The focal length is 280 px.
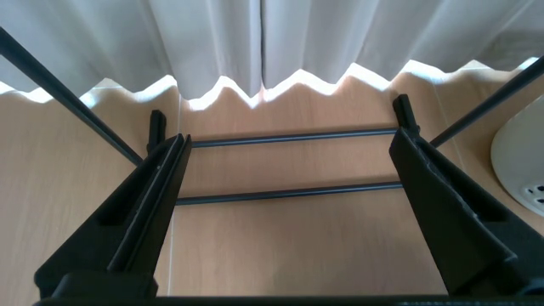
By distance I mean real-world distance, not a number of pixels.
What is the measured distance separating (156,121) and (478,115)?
803mm

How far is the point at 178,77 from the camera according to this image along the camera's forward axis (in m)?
0.748

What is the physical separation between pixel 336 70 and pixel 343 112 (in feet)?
0.448

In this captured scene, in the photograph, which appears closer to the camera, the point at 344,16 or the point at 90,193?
the point at 344,16

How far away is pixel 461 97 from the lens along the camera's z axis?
0.903 metres

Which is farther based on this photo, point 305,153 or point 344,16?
point 305,153

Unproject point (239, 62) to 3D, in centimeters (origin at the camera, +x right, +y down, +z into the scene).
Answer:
(-7.8, -24.5, 75.0)

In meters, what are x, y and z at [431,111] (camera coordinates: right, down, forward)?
(0.519, -0.132, 0.878)

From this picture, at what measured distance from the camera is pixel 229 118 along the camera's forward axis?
866mm

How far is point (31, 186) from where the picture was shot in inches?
30.73

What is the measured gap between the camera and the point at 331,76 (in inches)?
33.00

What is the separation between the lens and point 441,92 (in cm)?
91.0

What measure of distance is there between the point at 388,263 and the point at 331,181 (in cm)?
25.1

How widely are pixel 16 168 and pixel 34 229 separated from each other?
0.204 meters

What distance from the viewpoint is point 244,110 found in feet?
2.879

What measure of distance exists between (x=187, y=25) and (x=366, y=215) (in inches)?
25.69

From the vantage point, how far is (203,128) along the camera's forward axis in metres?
0.849

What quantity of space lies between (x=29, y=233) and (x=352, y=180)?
877 millimetres

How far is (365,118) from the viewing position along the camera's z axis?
0.866 m

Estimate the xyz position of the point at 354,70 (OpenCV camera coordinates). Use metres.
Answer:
(0.286, -0.275, 0.916)
